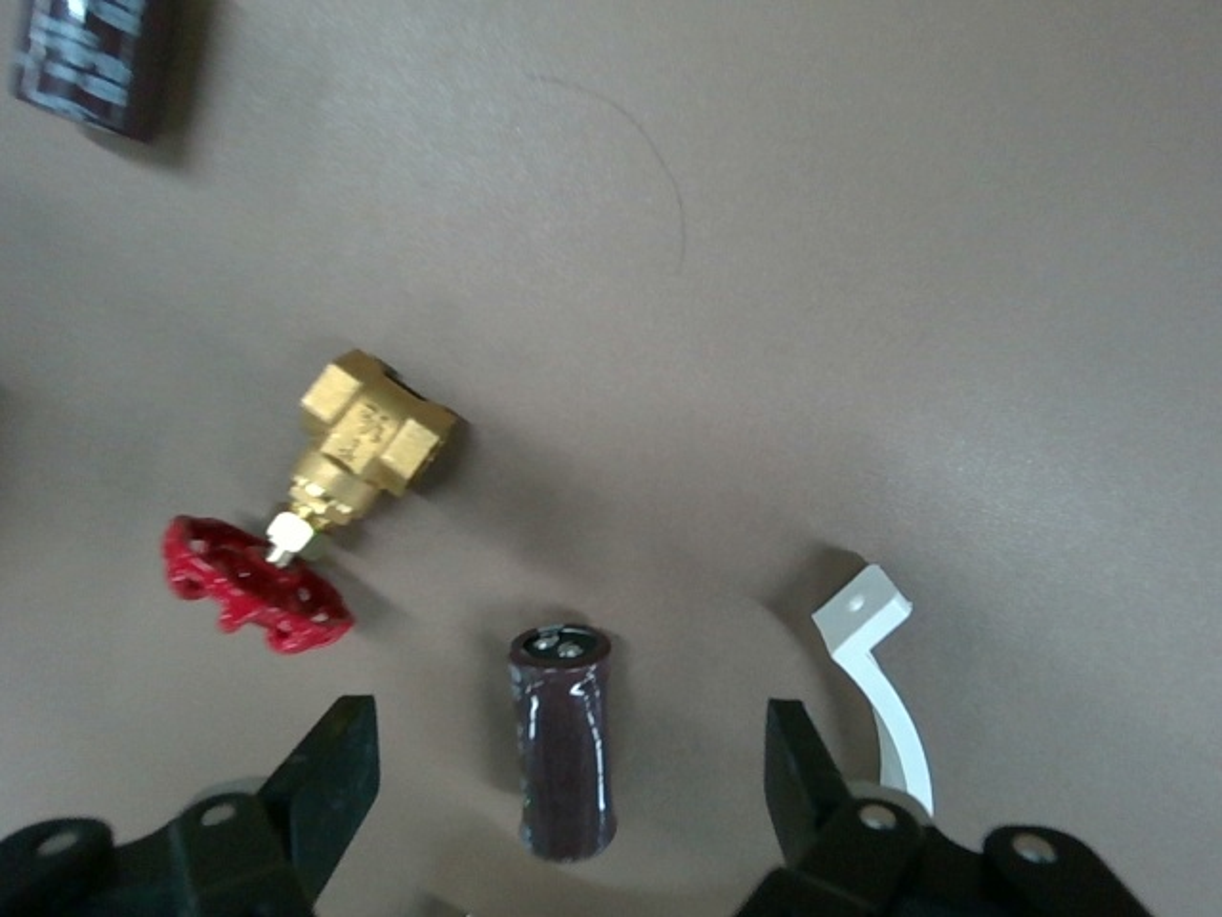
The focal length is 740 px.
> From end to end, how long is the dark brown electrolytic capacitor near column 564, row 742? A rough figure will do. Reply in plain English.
The overall length of the dark brown electrolytic capacitor near column 564, row 742 works out to 0.07 m.
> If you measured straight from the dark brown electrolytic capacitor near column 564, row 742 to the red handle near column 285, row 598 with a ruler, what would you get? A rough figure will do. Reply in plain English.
The real-world distance between the dark brown electrolytic capacitor near column 564, row 742 and the red handle near column 285, row 598 is approximately 0.08 m.
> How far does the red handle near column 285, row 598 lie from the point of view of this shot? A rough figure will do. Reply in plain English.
From the viewpoint of this photo, the red handle near column 285, row 598 is 0.19 m away.
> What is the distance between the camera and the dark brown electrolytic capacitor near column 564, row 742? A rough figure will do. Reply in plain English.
Measured from the camera, the dark brown electrolytic capacitor near column 564, row 742 is 0.20 m away.
